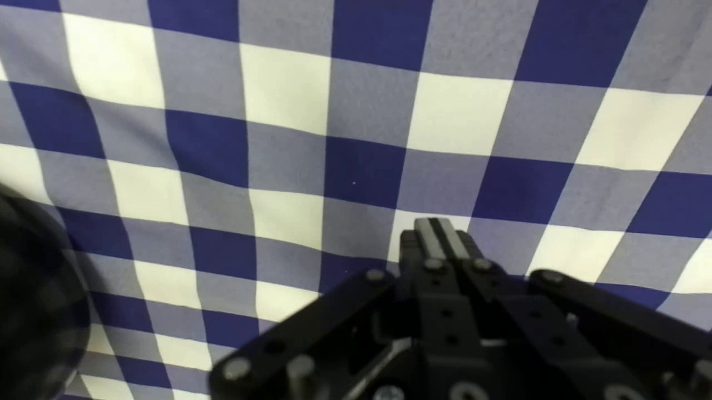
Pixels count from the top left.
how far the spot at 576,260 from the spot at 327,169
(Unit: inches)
My estimate is 6.4 inches.
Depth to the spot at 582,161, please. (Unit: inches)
8.4 inches.
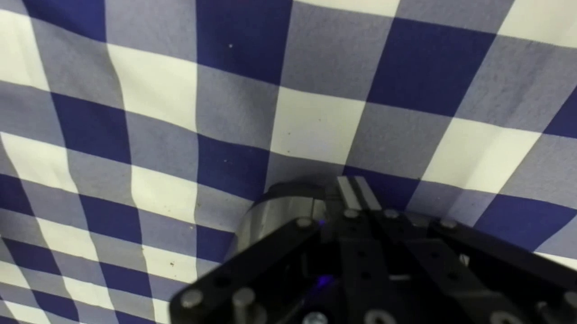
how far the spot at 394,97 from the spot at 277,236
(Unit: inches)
My estimate is 3.8 inches.
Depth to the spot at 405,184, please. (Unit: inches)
7.6 inches.
